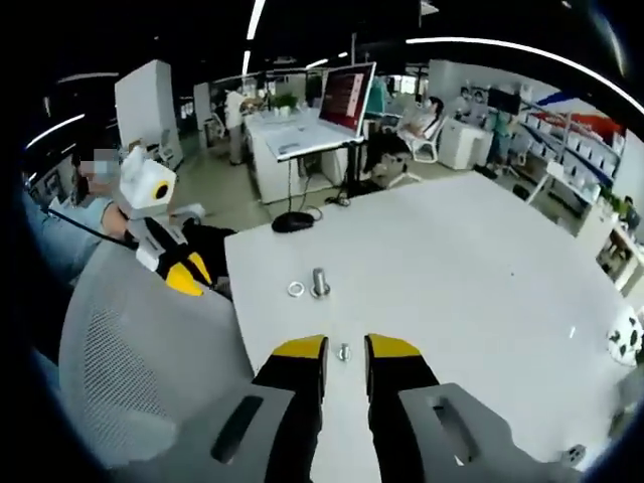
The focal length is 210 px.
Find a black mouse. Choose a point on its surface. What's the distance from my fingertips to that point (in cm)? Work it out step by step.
Where the fingertips would meet: pixel (355, 329), depth ~ 12.8 cm
Black mouse: pixel (289, 221), depth ~ 53.1 cm
Forward = object depth - fingertip depth = 53.1 - 12.8 = 40.3 cm
Right of the fingertips ~ -13.3 cm
Down from the fingertips ~ -10.9 cm
Distance = sqrt(forward**2 + right**2 + down**2) = sqrt(40.3**2 + (-13.3)**2 + (-10.9)**2) = 43.8 cm
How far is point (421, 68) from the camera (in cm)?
361.4
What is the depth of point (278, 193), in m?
2.192
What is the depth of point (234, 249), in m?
0.495
